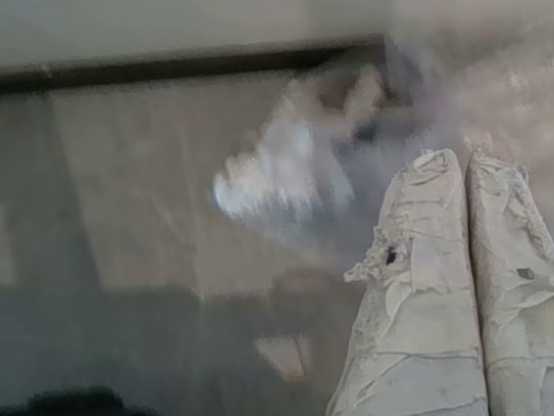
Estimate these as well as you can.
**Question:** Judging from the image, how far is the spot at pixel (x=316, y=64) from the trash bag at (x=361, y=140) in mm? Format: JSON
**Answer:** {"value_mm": 141}

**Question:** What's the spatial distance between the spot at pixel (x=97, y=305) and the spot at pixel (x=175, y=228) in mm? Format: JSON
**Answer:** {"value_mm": 111}

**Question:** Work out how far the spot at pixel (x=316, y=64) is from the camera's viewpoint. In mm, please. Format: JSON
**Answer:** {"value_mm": 697}

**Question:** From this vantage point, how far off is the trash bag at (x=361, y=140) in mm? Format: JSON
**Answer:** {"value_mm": 593}

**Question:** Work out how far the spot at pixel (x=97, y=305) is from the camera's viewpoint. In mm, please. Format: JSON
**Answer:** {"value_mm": 723}

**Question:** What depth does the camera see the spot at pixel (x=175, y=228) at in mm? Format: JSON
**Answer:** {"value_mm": 717}

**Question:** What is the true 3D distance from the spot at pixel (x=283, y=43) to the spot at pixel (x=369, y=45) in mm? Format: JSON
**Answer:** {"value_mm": 88}

